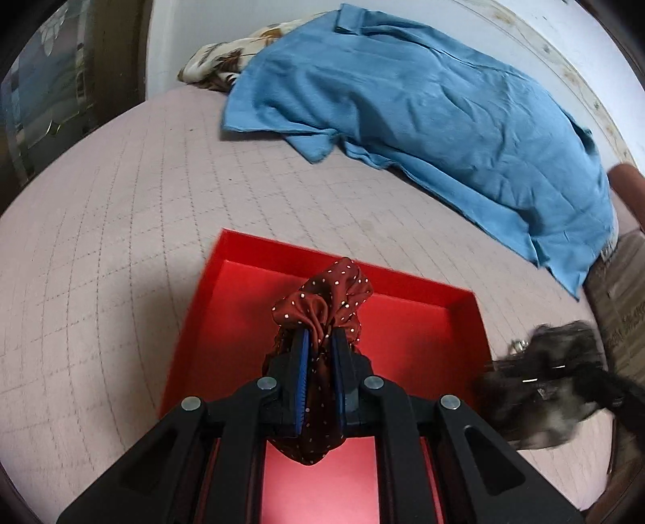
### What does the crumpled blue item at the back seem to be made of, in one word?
Fabric

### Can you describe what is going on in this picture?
A black gripper is holding a dark red fabric piece with white dots over a red tray. The tray sits on a pale quilted surface, with a crumpled blue cloth behind it and a dark, sheer-looking item to the right.

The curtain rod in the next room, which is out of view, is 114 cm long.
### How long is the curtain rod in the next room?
The curtain rod in the next room is 114 cm long.

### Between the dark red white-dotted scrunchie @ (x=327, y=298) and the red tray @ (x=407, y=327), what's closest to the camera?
The dark red white-dotted scrunchie

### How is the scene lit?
Fairly bright, soft light

